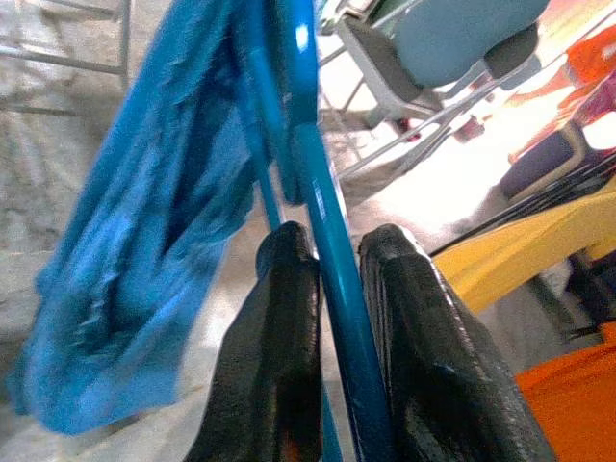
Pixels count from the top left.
Tell me the distance from the viewpoint to the surface at (359, 405).
=> 72 mm
What's the distance from my viewpoint to the surface at (512, 258)?
=> 796 mm
The surface at (424, 110): more than 600 mm from the lens or not? (yes/no)
=> yes
Out of the surface at (397, 287) and the surface at (455, 112), which one is the farther away?
=> the surface at (455, 112)
50 mm: is the surface at (325, 225) farther than that from the camera? (yes/no)
=> yes
Is the gap between the camera and the surface at (372, 338) smaller than 50 mm? (yes/no)
=> no
